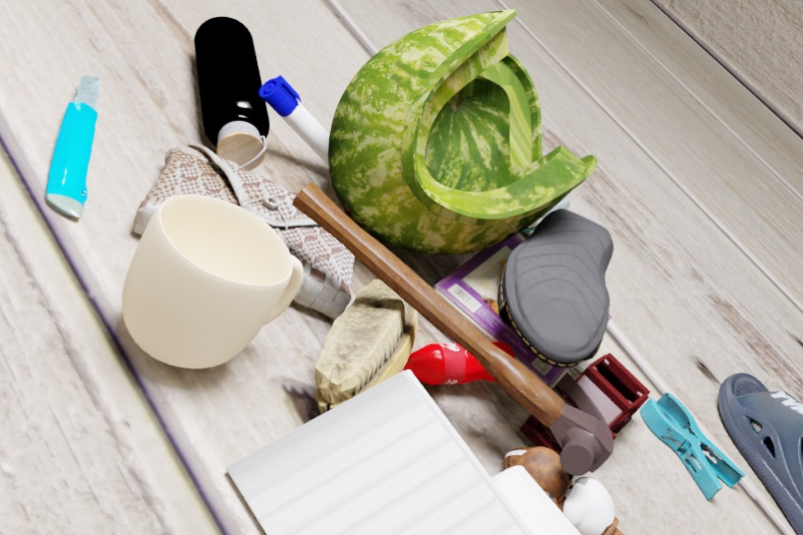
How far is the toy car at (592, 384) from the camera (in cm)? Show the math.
Opposite edges: (534, 445), (624, 366)
Physical span parallel to the image plane ~ 11.3 cm
Span in the image = sqrt((624 - 534)**2 + (445 - 366)**2) = 120 px
Focal length ~ 920 px
Depth = focal length * physical span / span in the image = 920 * 11.3 / 120 = 86.6 cm
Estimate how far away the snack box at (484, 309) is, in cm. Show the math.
Opposite edges: (474, 255), (562, 377)
Physical span parallel to the image plane ~ 14.9 cm
Span in the image = sqrt((562 - 474)**2 + (377 - 255)**2) = 150 px
Depth = focal length * physical span / span in the image = 920 * 14.9 / 150 = 91.4 cm
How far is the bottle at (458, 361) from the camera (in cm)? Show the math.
Opposite edges: (407, 359), (513, 356)
Physical span parallel to the image plane ~ 9.1 cm
Span in the image = sqrt((513 - 407)**2 + (359 - 356)**2) = 106 px
Depth = focal length * physical span / span in the image = 920 * 9.1 / 106 = 79.0 cm
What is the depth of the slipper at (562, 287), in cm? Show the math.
Opposite edges: (559, 209), (560, 366)
Physical span parallel to the image plane ~ 14.6 cm
Span in the image = sqrt((560 - 559)**2 + (366 - 209)**2) = 157 px
Depth = focal length * physical span / span in the image = 920 * 14.6 / 157 = 85.6 cm
